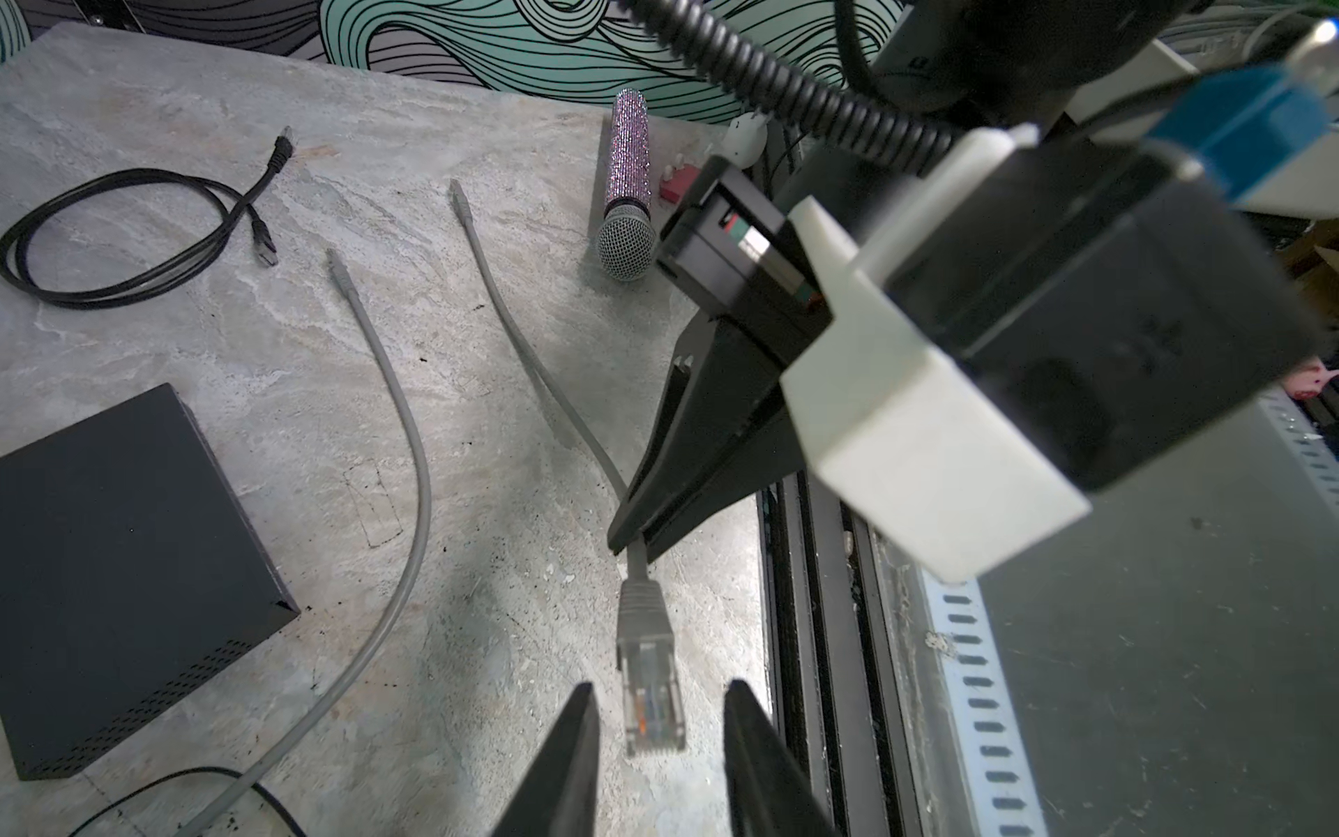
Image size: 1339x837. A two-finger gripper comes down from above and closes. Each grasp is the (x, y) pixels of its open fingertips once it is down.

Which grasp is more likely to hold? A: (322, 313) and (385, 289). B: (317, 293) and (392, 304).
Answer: A

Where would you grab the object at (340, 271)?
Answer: [[334, 309], [375, 294]]

